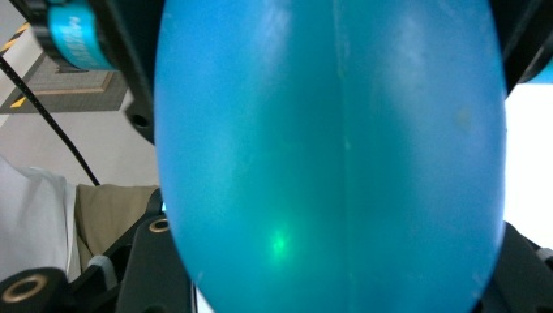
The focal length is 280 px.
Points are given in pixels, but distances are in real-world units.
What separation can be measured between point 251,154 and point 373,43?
0.027 meters

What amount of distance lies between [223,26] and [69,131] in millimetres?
1466

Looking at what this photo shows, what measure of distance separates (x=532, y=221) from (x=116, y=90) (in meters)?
1.517

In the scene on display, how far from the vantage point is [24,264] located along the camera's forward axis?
0.290 m

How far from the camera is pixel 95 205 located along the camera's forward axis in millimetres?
384

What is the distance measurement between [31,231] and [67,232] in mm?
38

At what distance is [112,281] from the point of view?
0.254 feet

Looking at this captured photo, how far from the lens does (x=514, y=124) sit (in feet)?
0.937

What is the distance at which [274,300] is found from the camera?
0.177 ft

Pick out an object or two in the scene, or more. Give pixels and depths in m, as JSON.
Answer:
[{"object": "blue bottle", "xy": [333, 157], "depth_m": 0.048}]

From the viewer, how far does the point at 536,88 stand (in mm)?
310

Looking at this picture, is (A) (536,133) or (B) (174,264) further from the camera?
(A) (536,133)

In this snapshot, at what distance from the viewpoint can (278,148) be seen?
4.9 cm

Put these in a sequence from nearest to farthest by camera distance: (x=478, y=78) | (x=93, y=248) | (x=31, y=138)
(x=478, y=78) → (x=93, y=248) → (x=31, y=138)

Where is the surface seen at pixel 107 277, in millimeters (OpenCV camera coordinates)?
(-45, 33, 76)

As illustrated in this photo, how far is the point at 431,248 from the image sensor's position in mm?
53

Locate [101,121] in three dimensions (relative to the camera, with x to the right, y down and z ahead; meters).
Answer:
(-0.764, -0.149, 1.230)

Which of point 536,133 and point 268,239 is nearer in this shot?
point 268,239
